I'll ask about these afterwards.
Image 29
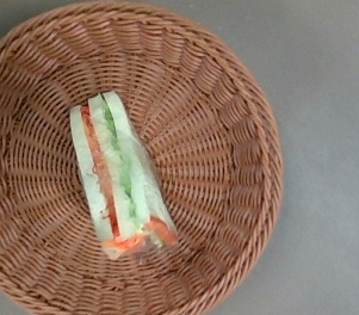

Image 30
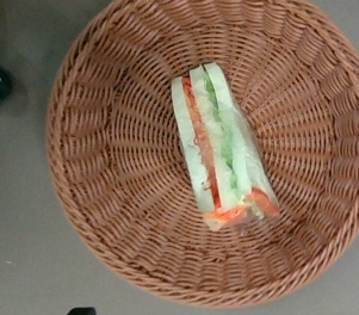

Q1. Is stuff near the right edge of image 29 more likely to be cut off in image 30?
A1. yes

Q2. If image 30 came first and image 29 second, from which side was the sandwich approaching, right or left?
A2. right

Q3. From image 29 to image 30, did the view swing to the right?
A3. no

